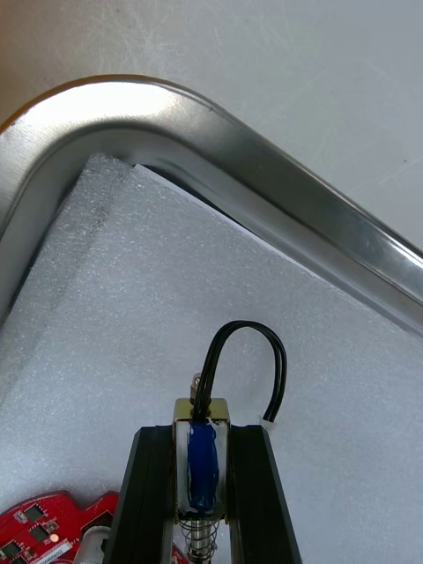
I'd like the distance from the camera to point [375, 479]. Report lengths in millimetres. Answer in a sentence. Point [375, 479] lies at roughly 147 millimetres from the camera.
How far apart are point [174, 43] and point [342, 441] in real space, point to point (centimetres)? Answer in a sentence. The estimated distance from point [342, 441] to point [174, 43] is 15.7 centimetres.
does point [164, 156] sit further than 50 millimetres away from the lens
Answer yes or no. Yes
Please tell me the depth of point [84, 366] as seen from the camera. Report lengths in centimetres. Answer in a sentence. Point [84, 366] sits 12.2 centimetres from the camera.
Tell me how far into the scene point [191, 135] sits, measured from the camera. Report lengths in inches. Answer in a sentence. Relative to the camera, point [191, 135] sits at a depth of 3.2 inches.
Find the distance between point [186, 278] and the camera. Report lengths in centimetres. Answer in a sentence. Measured from the camera, point [186, 278] is 11.7 centimetres away.
